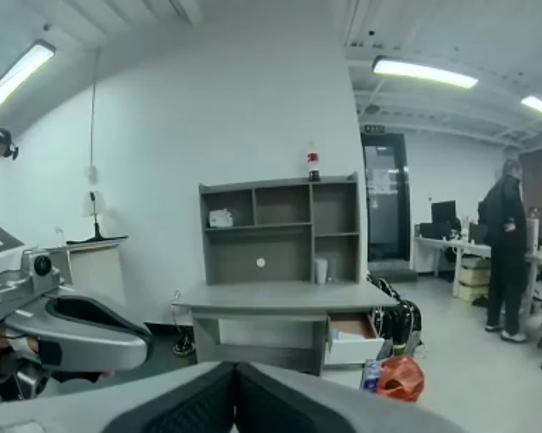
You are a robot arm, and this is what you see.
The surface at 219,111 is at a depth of 1.35 metres.
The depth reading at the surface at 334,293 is 0.99 metres.
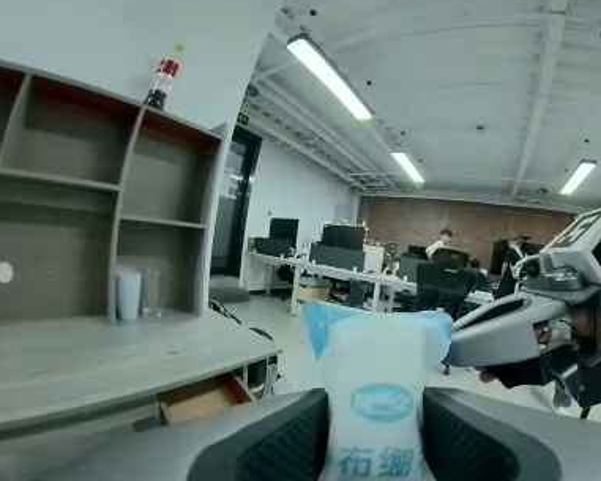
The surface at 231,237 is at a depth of 4.03 metres.
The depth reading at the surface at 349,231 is 2.90 metres.
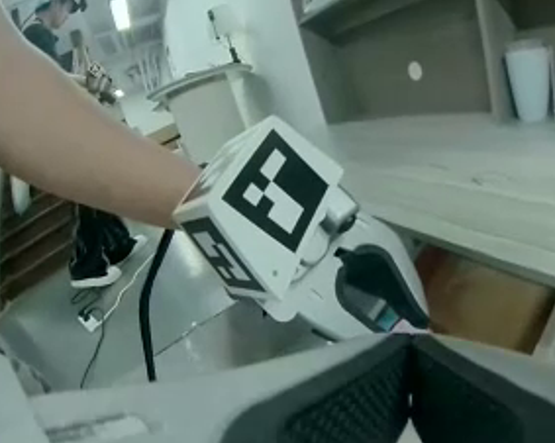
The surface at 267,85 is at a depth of 1.57 metres.
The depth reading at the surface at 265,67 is 1.51 metres.
